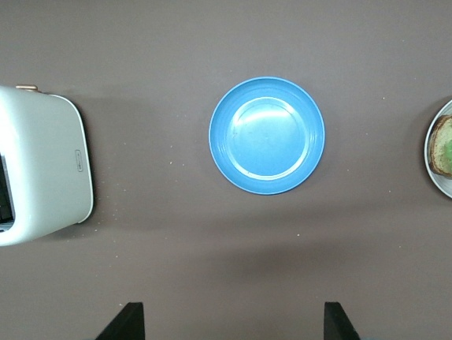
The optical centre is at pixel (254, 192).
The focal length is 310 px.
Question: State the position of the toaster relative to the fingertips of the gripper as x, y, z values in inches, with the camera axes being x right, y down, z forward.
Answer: (-11.6, -2.9, 10.9)

